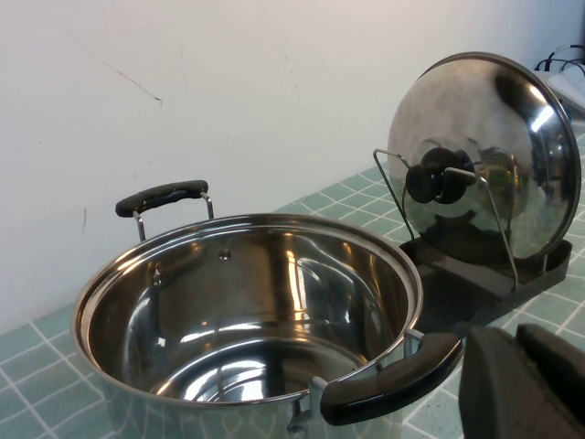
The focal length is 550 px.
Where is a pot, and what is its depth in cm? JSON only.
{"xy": [247, 325], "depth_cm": 49.5}
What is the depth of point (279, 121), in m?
0.768
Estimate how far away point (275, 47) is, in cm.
71.8
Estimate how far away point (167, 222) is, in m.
0.685
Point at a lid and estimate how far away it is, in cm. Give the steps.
Pixel: (478, 114)
Endpoints: (484, 53), (484, 262)
Apparent span = 262 - 53 = 209 px
Physical span ~ 20.8 cm
Distance from the camera = focal length * physical span / apparent span = 550 * 20.8 / 209 = 54.7 cm
